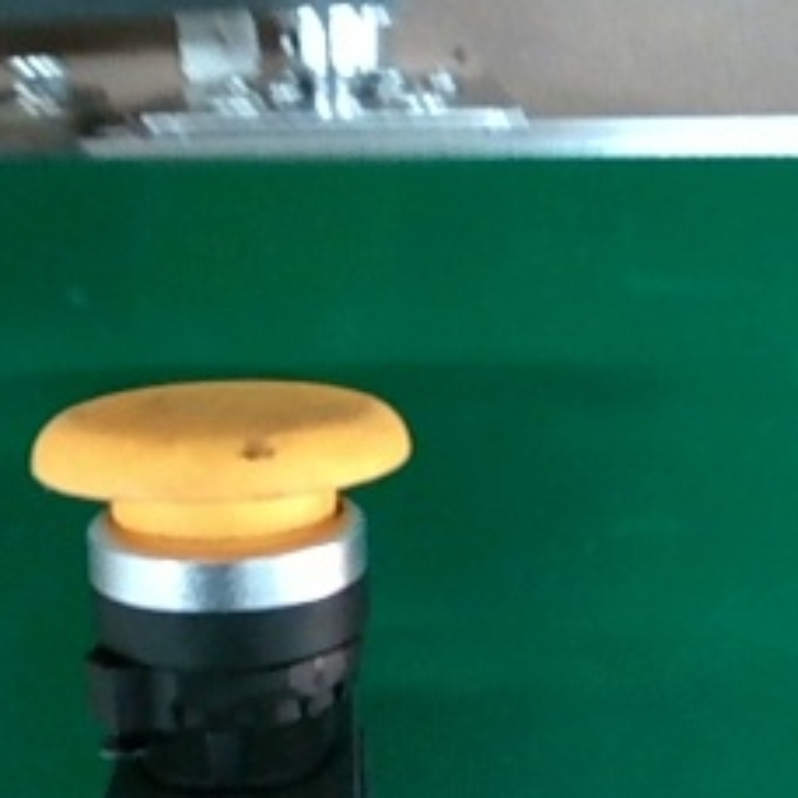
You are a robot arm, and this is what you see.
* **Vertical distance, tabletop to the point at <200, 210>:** 7.1 cm
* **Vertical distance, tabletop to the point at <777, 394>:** 7.2 cm
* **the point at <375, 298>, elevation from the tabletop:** 7.1 cm
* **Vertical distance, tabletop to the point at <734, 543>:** 7.2 cm
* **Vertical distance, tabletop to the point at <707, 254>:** 7.2 cm
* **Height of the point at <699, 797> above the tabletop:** 7.3 cm
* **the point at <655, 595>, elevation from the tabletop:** 7.2 cm
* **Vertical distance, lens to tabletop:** 23.7 cm
